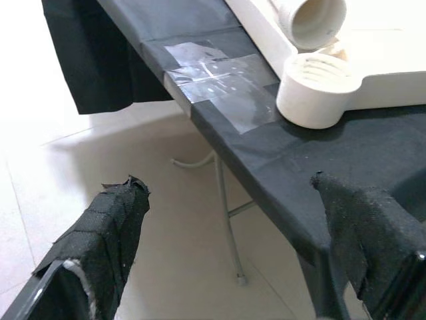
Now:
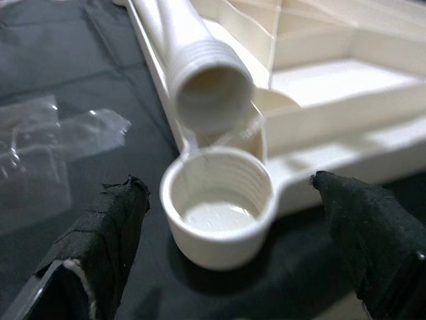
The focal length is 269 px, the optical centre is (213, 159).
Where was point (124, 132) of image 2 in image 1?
hidden
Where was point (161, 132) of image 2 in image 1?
hidden
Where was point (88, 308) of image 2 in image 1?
on the gripper
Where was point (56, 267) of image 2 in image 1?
on the gripper
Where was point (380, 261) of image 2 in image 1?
on the gripper
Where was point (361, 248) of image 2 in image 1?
on the gripper
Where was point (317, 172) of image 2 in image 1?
on the gripper
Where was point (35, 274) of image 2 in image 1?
on the gripper
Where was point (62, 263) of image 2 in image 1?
on the gripper
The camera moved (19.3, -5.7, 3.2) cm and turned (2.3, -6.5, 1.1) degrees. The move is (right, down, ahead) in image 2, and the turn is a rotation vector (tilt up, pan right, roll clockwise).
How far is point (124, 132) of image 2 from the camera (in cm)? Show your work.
In image 1: hidden, so can't triangulate
Depth ≈ 24.7 cm
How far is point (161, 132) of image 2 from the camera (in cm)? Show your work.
In image 1: hidden, so can't triangulate
Depth ≈ 24.5 cm
